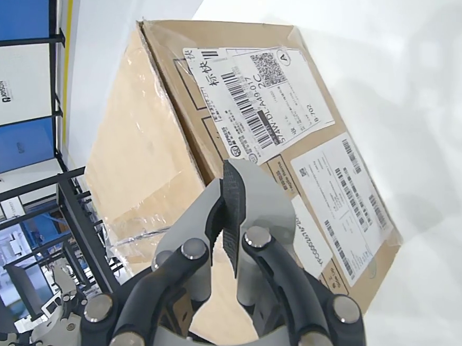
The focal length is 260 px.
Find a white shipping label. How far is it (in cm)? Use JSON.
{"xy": [345, 201], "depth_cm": 20.5}
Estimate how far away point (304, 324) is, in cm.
6.3
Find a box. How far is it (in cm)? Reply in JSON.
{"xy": [200, 93], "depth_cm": 15.3}
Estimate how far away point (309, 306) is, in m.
0.067
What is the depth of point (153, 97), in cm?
15.7
